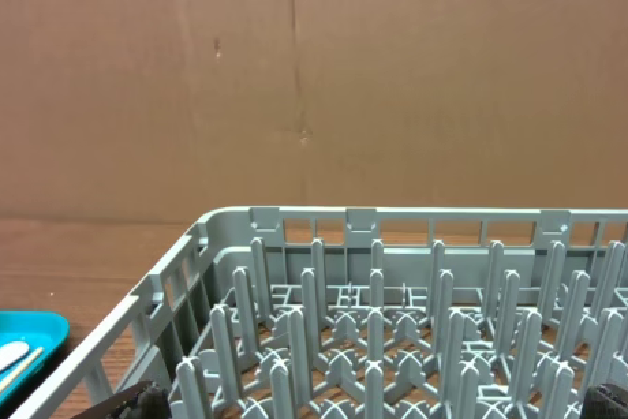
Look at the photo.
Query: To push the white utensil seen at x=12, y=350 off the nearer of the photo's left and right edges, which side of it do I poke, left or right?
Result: Right
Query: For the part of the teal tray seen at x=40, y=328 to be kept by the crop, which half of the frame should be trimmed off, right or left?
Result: Right
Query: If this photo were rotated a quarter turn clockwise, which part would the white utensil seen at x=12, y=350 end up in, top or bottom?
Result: Top
